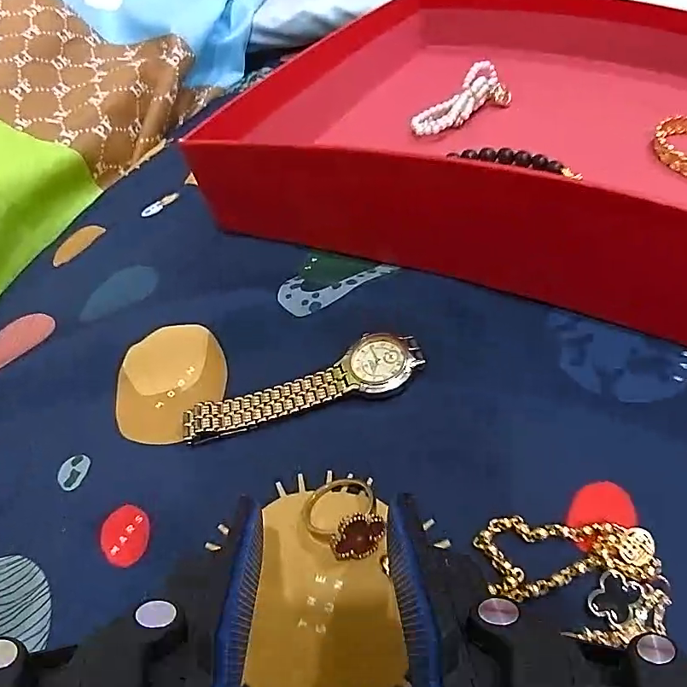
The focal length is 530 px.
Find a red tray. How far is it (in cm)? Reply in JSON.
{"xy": [312, 158], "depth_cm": 16.2}
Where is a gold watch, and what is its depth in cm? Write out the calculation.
Location: (379, 362)
Opposite edges: (185, 412), (421, 353)
Span in pixels = sqrt((421 - 185)^2 + (412 - 353)^2) = 243 px
Actual span ≈ 7.9 cm
Depth = focal length * actual span / span in pixels = 530 * 7.9 / 243 = 17.2 cm
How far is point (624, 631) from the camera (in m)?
0.10
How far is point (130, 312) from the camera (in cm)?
21.3
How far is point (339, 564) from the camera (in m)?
0.13
